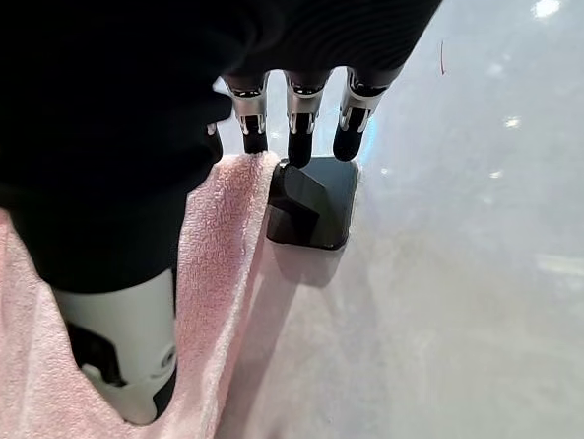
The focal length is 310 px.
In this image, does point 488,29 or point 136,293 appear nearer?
point 136,293

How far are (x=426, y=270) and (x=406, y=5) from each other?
182mm

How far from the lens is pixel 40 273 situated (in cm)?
6.1

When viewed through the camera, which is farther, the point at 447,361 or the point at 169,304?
the point at 447,361

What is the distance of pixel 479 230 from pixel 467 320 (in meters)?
0.06

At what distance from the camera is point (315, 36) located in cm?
8.6

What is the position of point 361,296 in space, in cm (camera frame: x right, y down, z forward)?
(5.4, 5.9, 23.8)

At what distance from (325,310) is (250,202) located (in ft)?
0.36

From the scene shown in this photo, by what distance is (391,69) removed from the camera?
110 mm

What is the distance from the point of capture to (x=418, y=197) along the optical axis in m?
0.24

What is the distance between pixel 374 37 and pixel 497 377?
0.21 metres

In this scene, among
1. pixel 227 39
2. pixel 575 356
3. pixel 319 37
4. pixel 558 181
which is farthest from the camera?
pixel 558 181

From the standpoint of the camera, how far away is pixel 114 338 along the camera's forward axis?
0.07 m

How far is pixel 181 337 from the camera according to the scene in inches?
8.09

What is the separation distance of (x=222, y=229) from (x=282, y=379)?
13.5 cm

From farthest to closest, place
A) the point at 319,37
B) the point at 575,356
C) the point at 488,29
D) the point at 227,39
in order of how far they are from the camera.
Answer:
1. the point at 488,29
2. the point at 575,356
3. the point at 319,37
4. the point at 227,39

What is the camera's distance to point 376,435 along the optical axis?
0.21m

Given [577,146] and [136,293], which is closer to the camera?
[136,293]

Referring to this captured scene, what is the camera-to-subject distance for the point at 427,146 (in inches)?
9.80

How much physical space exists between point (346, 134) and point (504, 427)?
0.20 metres

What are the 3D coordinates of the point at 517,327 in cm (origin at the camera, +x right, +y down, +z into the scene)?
(14.0, 6.7, 19.5)

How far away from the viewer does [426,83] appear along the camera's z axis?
26.2 cm

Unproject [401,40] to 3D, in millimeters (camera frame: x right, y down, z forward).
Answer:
(31, -51, 94)
